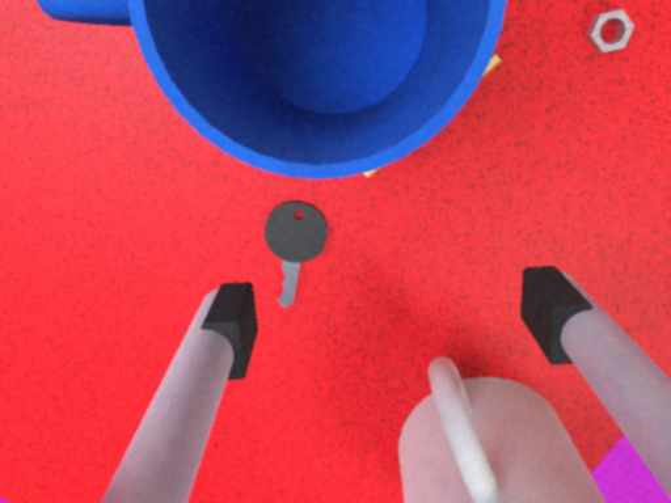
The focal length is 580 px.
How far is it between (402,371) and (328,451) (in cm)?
5.5

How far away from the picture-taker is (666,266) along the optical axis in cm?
23.9

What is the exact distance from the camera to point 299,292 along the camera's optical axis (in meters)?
0.25

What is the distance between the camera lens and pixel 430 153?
22.7 centimetres

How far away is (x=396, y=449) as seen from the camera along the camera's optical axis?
273mm

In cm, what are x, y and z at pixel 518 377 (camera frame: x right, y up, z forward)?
(8.1, -5.6, 25.8)

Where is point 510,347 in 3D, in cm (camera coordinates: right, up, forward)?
(7.6, -4.2, 25.3)

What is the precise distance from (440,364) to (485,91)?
4.07 inches

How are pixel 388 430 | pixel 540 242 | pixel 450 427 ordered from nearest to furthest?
1. pixel 450 427
2. pixel 540 242
3. pixel 388 430

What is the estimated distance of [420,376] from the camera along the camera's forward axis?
0.26 metres

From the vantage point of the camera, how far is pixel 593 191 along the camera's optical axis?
0.23 m

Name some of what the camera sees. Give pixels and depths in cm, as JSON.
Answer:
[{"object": "nut", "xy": [620, 36], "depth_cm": 20.7}, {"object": "mug", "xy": [506, 436], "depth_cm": 21.8}, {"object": "key", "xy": [295, 240], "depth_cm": 23.6}]

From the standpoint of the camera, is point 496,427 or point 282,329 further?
point 282,329

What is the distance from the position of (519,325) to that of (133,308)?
168 mm

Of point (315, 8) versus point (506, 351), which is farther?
point (506, 351)

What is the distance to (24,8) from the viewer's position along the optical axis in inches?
8.41

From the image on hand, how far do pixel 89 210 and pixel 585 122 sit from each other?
200 mm

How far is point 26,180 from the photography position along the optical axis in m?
0.23
